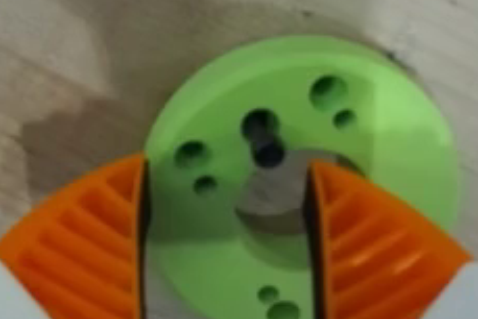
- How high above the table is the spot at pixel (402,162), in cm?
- About 3.6 centimetres
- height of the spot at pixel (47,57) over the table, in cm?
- About 0.0 centimetres
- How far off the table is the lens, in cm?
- About 20.2 centimetres
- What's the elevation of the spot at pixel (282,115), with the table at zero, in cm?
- About 3.8 centimetres
